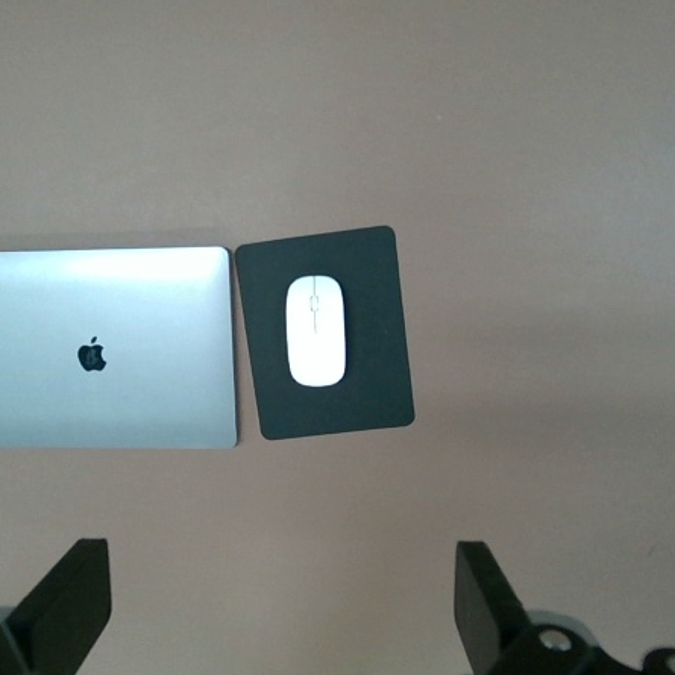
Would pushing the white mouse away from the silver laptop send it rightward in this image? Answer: yes
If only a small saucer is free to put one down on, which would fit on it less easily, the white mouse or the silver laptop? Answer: the silver laptop
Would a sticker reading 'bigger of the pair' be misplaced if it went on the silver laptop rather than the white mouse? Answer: no
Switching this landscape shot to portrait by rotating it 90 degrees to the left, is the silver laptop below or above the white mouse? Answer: below
